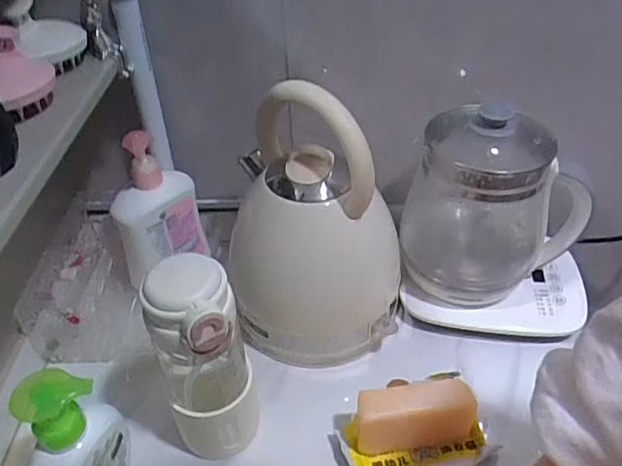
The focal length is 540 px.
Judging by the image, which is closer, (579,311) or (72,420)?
(72,420)

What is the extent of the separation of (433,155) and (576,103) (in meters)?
0.224

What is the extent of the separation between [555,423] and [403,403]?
0.210 metres

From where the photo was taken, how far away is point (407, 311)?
623 mm

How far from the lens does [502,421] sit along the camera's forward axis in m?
0.527

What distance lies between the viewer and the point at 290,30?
59.2 cm

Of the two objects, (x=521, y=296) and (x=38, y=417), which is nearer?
(x=38, y=417)

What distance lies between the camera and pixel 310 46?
639 mm

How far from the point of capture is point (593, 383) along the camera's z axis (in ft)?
0.881

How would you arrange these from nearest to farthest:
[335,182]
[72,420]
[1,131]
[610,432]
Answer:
[610,432]
[1,131]
[72,420]
[335,182]

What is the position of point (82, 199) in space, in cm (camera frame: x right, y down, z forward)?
(-29.5, -4.3, 70.4)

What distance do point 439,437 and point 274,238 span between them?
0.793ft

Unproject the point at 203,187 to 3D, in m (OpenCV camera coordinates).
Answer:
(-0.133, -0.056, 0.674)

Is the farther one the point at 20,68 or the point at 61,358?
the point at 61,358

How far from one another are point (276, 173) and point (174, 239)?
14.4 cm

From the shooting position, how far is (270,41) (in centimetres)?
63.8

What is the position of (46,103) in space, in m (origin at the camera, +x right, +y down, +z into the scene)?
(-0.223, -0.109, 0.458)

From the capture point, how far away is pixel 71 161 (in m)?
0.669

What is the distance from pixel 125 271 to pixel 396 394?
347 millimetres

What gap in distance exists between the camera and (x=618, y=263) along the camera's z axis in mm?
775

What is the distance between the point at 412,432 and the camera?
1.608 feet

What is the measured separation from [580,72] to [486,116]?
0.161m

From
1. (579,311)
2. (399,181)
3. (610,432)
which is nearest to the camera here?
(610,432)
